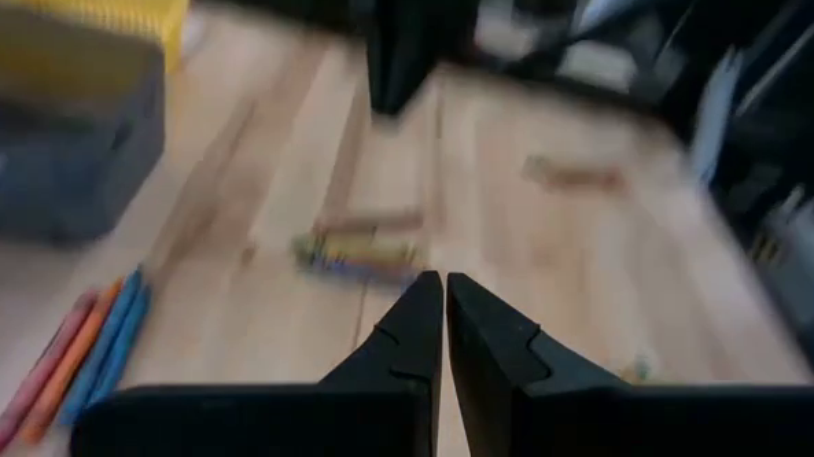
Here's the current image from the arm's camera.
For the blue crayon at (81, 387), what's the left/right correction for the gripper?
left by 16.8 centimetres
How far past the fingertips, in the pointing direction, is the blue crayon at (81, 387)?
7.6 centimetres
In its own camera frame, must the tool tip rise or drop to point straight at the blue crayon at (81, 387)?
down
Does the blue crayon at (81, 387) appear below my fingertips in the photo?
yes
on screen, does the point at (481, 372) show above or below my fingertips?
below
